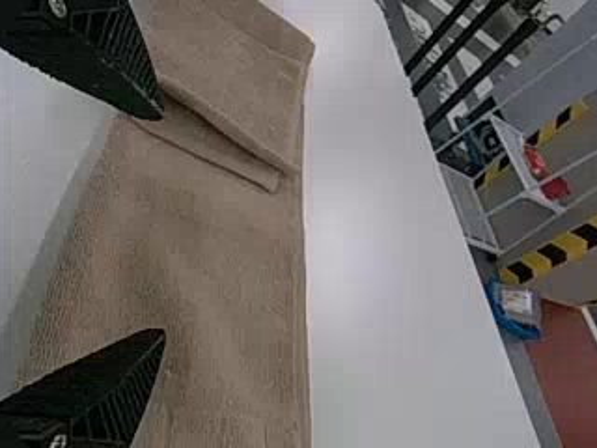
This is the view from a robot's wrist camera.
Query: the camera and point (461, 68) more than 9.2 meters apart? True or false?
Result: False
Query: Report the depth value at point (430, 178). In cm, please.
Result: Around 55 centimeters
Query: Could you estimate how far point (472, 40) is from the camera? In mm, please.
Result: Around 4888 millimeters
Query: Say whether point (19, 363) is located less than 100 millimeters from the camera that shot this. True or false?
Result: False
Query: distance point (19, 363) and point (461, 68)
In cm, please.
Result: Around 446 centimeters
